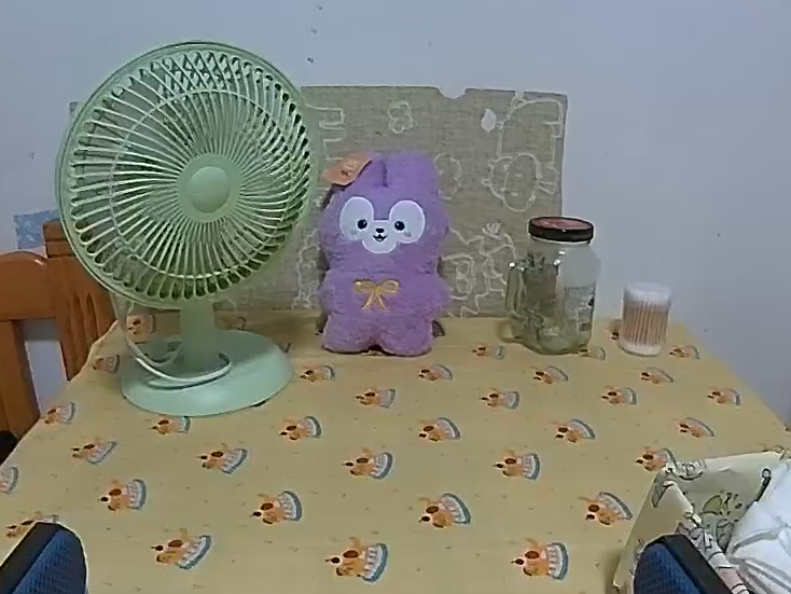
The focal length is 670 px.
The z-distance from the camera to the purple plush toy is 68.4 cm.
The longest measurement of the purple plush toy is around 22.4 cm.
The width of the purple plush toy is 12.4 cm.
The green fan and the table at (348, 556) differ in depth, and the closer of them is the table.
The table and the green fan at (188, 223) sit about 26.7 cm from each other.
